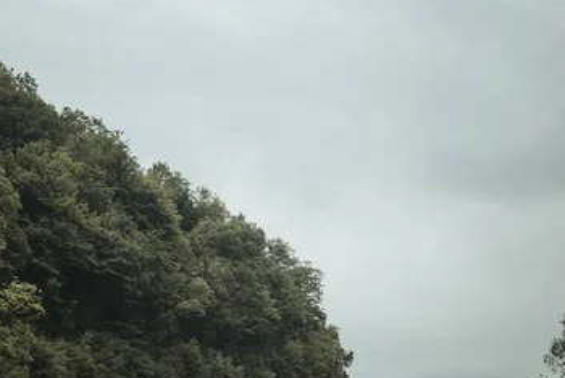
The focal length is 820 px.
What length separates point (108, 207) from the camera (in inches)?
2448

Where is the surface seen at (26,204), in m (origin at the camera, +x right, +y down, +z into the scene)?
(-17.38, 1.01, 54.35)

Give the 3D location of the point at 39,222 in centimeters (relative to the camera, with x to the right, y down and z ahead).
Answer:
(-1624, 218, 5349)

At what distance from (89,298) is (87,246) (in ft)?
16.5

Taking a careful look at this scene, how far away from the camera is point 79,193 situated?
60528mm

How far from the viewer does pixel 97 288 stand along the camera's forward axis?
189 ft

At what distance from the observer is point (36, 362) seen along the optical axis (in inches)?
1727

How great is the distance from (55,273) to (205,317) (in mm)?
19190

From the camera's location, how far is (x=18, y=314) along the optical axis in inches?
1819

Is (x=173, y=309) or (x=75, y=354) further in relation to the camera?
(x=173, y=309)

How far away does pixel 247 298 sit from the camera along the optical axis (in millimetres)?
74023

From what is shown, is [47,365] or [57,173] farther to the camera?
[57,173]

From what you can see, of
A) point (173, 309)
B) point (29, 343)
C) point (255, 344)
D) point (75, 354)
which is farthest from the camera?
point (255, 344)

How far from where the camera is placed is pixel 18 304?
42.7m

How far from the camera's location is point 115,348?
183 feet

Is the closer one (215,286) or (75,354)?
(75,354)

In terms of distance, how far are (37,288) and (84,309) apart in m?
6.38

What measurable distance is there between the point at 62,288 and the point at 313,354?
3178 centimetres

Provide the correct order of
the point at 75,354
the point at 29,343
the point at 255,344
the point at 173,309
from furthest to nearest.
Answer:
the point at 255,344 > the point at 173,309 > the point at 75,354 > the point at 29,343

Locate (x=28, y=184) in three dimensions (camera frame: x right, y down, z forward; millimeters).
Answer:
(-16855, -301, 53126)

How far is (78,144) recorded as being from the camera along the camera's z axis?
65043 millimetres

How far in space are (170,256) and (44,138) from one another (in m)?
14.2

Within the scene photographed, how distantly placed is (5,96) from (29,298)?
22182 mm
